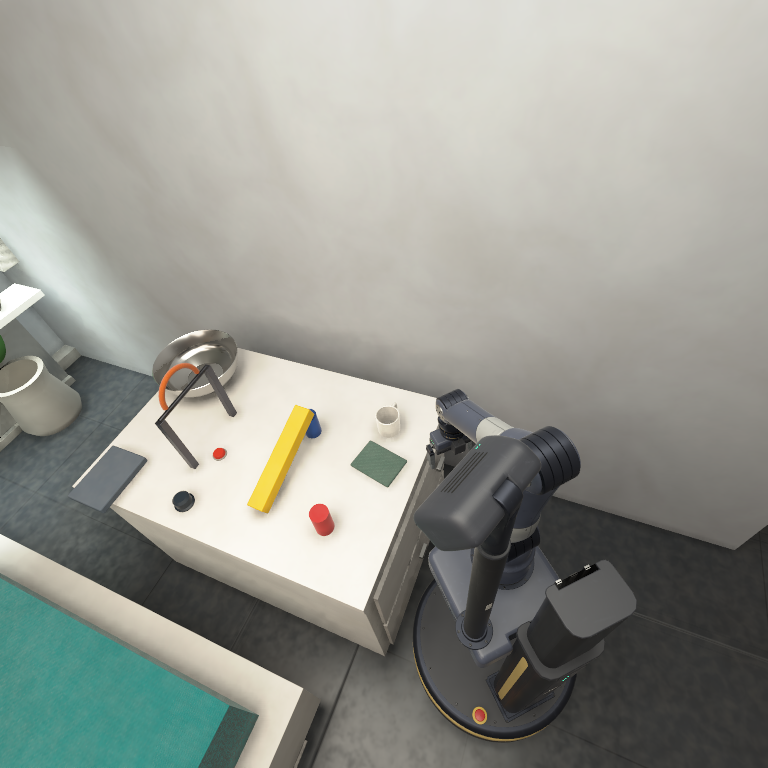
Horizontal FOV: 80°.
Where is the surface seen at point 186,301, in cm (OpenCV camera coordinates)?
(-96.3, -40.2, 223.5)

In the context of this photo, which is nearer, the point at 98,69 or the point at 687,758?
the point at 98,69

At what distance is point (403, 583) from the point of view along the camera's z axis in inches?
67.39

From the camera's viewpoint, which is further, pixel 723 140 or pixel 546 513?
pixel 546 513

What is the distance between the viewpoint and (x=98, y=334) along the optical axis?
2.90 meters

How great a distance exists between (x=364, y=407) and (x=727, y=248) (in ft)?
3.86

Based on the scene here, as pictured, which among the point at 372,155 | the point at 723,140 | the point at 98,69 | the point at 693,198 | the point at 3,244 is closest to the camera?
the point at 723,140

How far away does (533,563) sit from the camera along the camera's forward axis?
1194 millimetres

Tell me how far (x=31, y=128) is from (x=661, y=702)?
10.547 ft

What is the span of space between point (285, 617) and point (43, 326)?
256.7cm

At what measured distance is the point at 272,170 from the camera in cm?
147.7

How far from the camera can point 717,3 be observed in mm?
834

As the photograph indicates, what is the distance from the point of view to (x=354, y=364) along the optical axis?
2.08 metres

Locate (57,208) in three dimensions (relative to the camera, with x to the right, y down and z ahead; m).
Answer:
(-1.482, -0.796, 2.080)

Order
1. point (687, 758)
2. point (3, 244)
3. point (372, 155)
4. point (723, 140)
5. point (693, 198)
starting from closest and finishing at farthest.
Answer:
point (723, 140) < point (693, 198) < point (372, 155) < point (687, 758) < point (3, 244)

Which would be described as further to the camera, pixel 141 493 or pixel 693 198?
pixel 141 493

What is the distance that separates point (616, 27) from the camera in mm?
910

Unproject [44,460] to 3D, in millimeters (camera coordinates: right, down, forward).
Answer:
(-1994, 449, 2693)

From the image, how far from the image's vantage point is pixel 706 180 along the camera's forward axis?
41.00 inches

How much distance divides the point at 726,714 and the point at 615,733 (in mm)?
408

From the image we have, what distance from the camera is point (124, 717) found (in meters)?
1.29

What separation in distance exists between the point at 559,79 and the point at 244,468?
4.702ft

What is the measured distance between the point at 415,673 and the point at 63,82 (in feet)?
8.18
